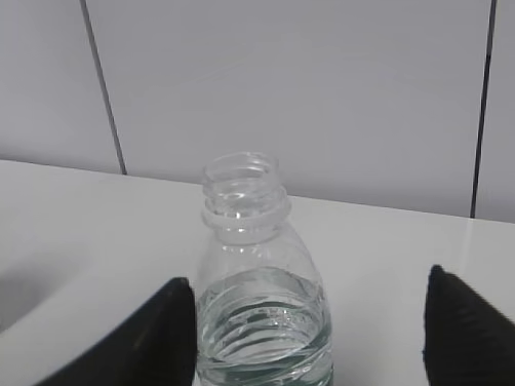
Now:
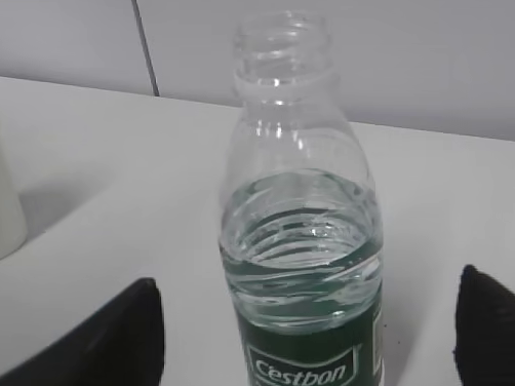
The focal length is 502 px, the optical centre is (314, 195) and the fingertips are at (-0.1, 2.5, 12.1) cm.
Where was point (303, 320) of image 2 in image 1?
out of view
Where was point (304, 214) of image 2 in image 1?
[265, 307]
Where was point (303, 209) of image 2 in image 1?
[264, 303]
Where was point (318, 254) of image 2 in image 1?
[279, 343]
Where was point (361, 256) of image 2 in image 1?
[316, 345]
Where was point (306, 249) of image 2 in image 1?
[268, 339]
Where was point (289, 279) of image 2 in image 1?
[254, 368]
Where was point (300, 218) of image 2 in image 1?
[262, 310]
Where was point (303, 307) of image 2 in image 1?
out of view
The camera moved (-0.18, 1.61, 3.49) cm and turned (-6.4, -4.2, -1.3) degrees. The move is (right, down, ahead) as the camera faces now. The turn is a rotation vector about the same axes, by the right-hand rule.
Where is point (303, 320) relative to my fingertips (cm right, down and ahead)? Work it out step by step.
Match in image 1: out of view, so can't triangulate
Depth by eye ≈ 17.4 cm
Right of the camera = (x − centre x) × depth ÷ focal length = (303 − 314) × 17.4 ÷ 502 = -0.4 cm
Down from the camera = (y − centre y) × depth ÷ focal length = (320 − 195) × 17.4 ÷ 502 = 4.3 cm
From the fingertips = (right, down, depth) − fingertips = (-0.4, 4.3, 17.4) − (-0.1, 2.5, 12.1) = (-0.3, 1.8, 5.3) cm
Is that point where the fingertips would close? no
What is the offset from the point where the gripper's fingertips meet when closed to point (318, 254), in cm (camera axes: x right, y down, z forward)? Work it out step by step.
Match in image 1: (279, 343)
Lens distortion: small
With the camera's turn undone = (279, 343) rotated by (6.4, 4.2, 1.3) degrees = (314, 283)
Parallax in y = 283 − 254 = 29 px
Pixels from centre = 283 − 195 = 88 px
Depth = (focal length × move down − pixels from centre × move ahead) ÷ parallax = (502 × 1.61 − 88 × 3.49) ÷ 29 = (808.22 − 307.12) ÷ 29 = 501.1 ÷ 29 = 17.3 cm
Right of the camera = (x − centre x) × depth ÷ focal length = (318 − 314) × 17.3 ÷ 502 = 0.1 cm
Down from the camera = (y − centre y) × depth ÷ focal length = (254 − 195) × 17.3 ÷ 502 = 2.0 cm
From the fingertips = (right, down, depth) − fingertips = (0.1, 2.0, 17.3) − (-0.1, 2.5, 12.1) = (0.2, -0.5, 5.2) cm
Is that point where the fingertips would close? no
